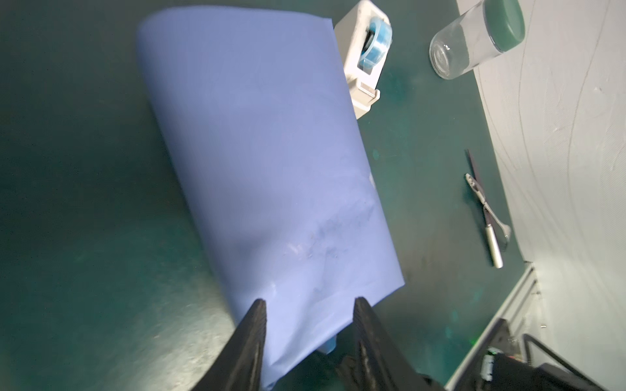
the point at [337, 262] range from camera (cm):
16
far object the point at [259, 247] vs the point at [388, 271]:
point at [388, 271]
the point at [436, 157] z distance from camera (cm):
38
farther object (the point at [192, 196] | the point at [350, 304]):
point at [350, 304]
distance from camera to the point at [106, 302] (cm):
15
